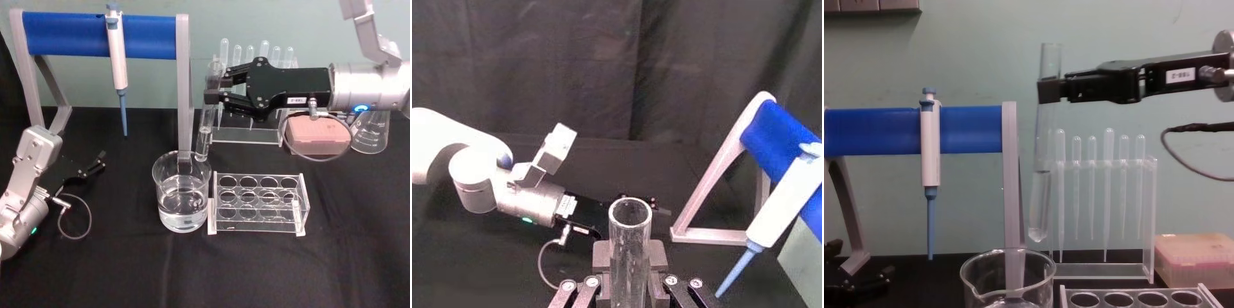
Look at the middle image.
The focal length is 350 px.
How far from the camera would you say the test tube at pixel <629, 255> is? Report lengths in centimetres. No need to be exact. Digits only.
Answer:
16
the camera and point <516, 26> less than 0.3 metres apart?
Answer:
No.
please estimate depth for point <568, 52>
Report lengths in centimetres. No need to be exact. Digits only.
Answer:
78
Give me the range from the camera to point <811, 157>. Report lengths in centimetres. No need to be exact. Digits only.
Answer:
34
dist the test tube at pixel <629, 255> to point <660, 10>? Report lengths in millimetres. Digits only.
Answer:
711
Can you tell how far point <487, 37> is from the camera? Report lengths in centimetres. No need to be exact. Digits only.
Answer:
76
